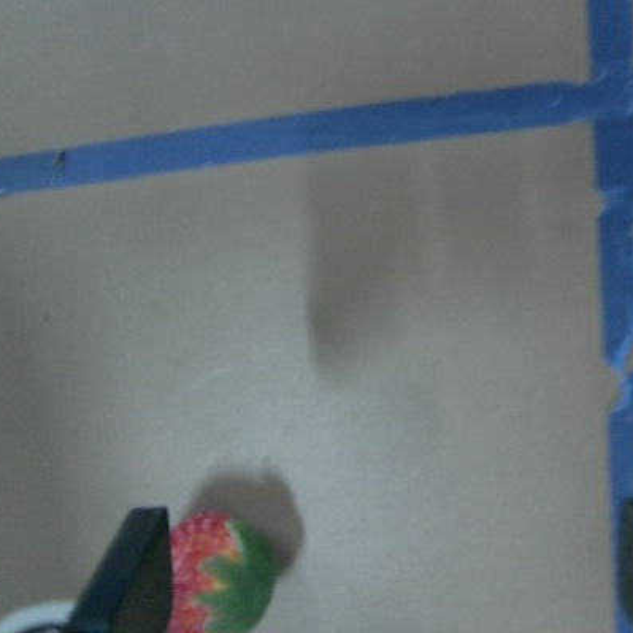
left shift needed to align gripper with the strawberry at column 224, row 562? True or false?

True

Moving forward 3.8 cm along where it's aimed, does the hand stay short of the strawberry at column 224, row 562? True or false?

False

